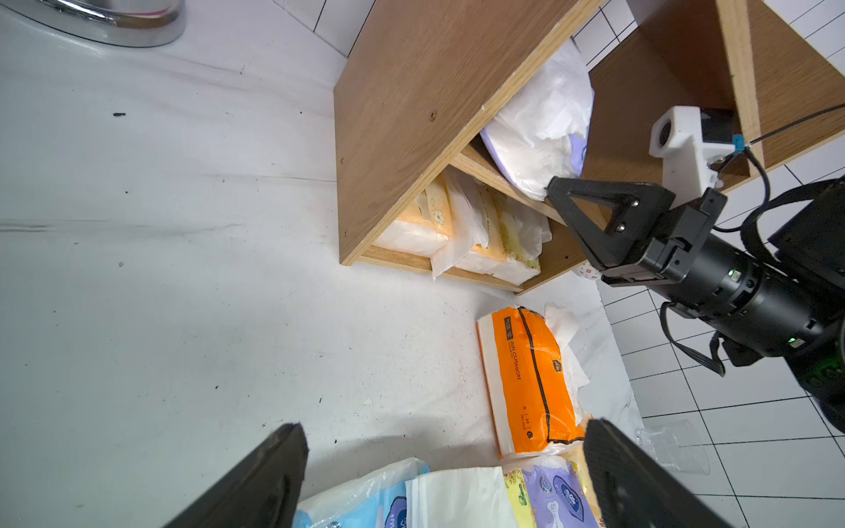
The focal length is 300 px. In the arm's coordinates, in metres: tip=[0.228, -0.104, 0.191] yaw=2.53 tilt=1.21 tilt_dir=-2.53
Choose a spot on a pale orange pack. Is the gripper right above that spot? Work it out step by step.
Pale orange pack: pixel (520, 350)
Spot straight below the gripper: (264, 460)
Offset right in the image ≈ 0.232 m
Offset up in the image ≈ 0.109 m
Image right, in the arm's axes = (cos(yaw), sin(yaw)) = (cos(2.53), sin(2.53)) = (-0.819, 0.574)
Image up, in the arm's axes = (-sin(yaw), cos(yaw)) = (-0.574, -0.819)
Move = offset right × image right + offset up × image up = 0.232 × (-0.819, 0.574) + 0.109 × (-0.574, -0.819) = (-0.253, 0.044) m
Goal = tip + move = (0.228, -0.104) + (-0.253, 0.044) = (-0.025, -0.060) m
Distance to move = √((-0.253)² + 0.044²) = 0.257 m
Lined up (within 0.02 m)? 0.257 ≥ 0.02, so no
